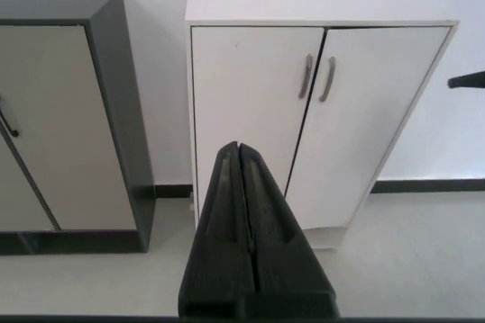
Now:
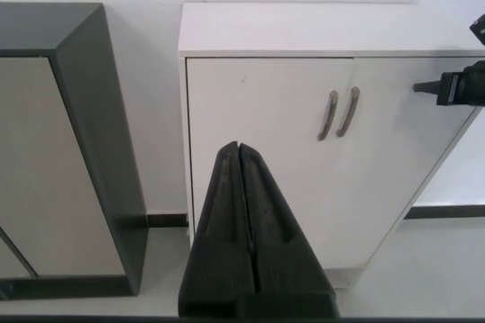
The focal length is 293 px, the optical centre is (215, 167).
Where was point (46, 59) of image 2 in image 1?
[82, 28]
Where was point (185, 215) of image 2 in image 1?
[190, 186]
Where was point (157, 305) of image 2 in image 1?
[163, 262]
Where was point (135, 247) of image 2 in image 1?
[145, 209]
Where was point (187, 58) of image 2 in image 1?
[192, 27]
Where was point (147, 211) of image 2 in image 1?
[155, 182]
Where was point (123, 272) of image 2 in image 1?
[134, 228]
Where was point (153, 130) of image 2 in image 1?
[163, 104]
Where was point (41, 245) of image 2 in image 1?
[65, 198]
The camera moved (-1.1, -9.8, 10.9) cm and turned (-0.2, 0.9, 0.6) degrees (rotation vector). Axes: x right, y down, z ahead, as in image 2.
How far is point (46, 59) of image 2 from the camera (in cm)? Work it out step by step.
Same point in image 1: (82, 28)
Lens distortion: small
Corrected for the turn = (82, 28) rotated by (0.2, -0.9, -0.6) degrees = (75, 27)
Parallax in y = 27 − 59 = -32 px
Pixels from centre = 27 − 167 = -140 px
Depth = (focal length × move down − pixels from centre × move ahead) / parallax = (293 × (-9.8) − (-140) × 10.9) / (-32) = (-2871.4 − (-1526)) / (-32) = -1345.4 / (-32) = 42.0 cm
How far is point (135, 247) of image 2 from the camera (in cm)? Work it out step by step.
Same point in image 1: (145, 209)
Lens distortion: small
Corrected for the turn = (145, 209) rotated by (0.2, -0.9, -0.6) degrees = (141, 209)
Parallax in y = 209 − 247 = -38 px
Pixels from centre = 209 − 167 = 42 px
Depth = (focal length × move down − pixels from centre × move ahead) / parallax = (293 × (-9.8) − 42 × 10.9) / (-38) = (-2871.4 − 457.8) / (-38) = -3329.2 / (-38) = 87.6 cm
